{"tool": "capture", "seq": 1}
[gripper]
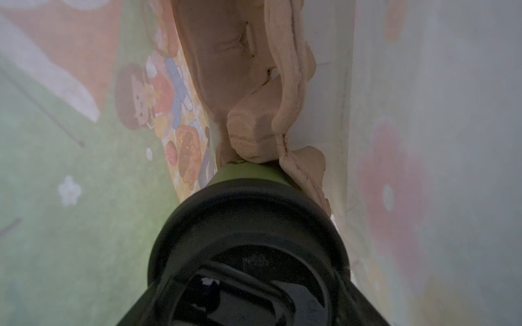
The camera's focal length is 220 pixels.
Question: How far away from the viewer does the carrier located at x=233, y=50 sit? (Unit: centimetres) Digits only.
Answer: 15

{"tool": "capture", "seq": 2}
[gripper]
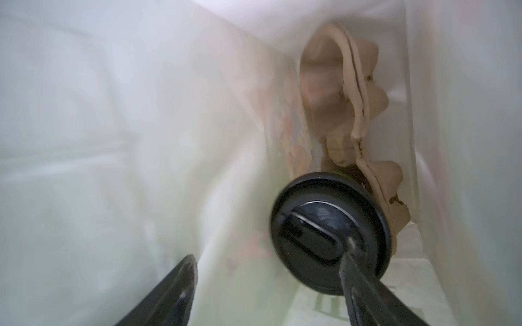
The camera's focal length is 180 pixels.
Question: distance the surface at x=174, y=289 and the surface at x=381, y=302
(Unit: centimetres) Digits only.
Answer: 7

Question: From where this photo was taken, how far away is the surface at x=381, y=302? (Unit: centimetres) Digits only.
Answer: 6

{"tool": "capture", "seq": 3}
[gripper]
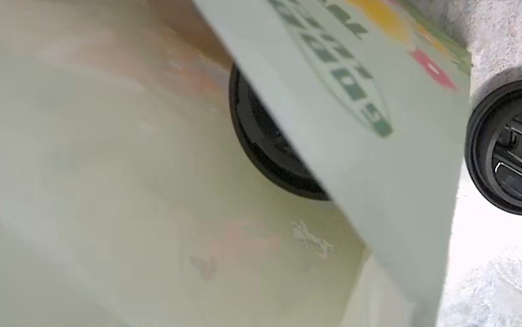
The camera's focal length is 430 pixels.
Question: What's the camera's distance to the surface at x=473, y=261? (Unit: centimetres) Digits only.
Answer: 32

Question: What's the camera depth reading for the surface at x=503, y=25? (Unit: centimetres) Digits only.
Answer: 26

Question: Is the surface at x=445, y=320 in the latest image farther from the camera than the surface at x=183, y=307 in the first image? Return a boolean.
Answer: True

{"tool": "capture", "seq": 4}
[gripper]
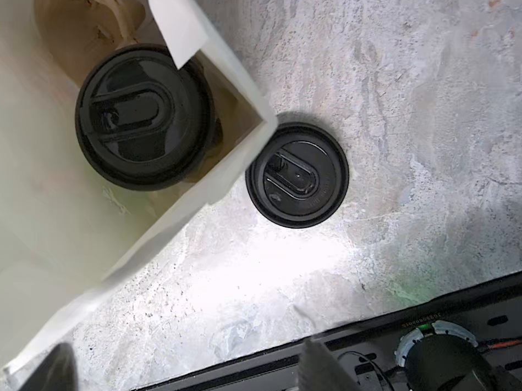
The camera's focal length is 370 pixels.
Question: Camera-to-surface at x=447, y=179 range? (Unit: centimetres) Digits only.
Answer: 36

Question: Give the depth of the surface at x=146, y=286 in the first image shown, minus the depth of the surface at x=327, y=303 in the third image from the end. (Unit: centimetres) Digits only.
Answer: 9

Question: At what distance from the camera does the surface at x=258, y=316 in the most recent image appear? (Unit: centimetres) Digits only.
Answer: 39

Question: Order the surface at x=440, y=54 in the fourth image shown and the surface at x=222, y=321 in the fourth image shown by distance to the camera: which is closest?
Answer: surface at x=440, y=54 in the fourth image shown

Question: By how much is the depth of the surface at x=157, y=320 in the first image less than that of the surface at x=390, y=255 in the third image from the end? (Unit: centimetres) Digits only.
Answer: 5

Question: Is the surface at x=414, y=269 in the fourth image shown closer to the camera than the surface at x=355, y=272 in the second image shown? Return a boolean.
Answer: False

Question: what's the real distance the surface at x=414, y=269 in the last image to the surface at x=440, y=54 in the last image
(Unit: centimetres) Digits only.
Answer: 18

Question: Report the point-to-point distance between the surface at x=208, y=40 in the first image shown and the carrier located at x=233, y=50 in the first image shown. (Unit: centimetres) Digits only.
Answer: 2

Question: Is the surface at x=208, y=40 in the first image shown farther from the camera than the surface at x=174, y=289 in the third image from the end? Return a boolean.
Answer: True

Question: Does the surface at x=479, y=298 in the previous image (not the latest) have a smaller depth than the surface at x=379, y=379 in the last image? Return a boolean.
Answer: True

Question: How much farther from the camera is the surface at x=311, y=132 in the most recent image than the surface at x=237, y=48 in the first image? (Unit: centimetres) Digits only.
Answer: 18

